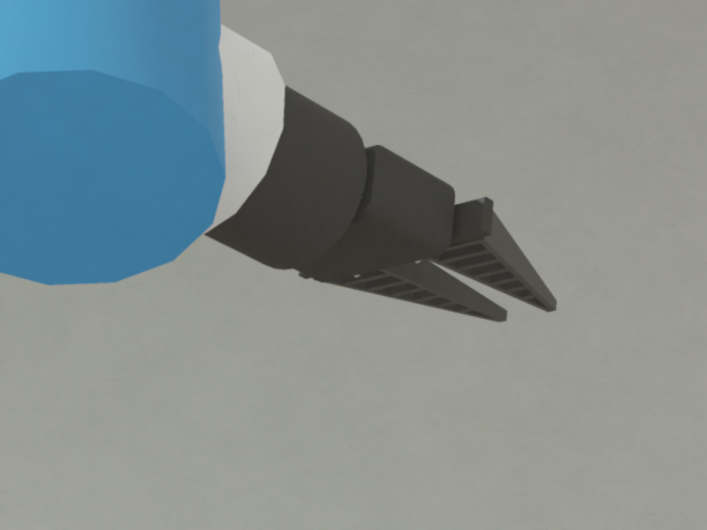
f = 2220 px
Distance, the surface at (506, 116) to the surface at (246, 365)? Roughly is fine.
Answer: Roughly 51 cm.
In this image, is the surface at (485, 306) over 200 cm away from the camera? True or false?
Answer: false
How far does the camera sit from the surface at (186, 380)? Roughly is fine.
Answer: Estimated at 245 cm.
What's the z-distance of the surface at (514, 311) from the camera? Roughly is fine.
Answer: The camera is 253 cm from the surface at (514, 311).
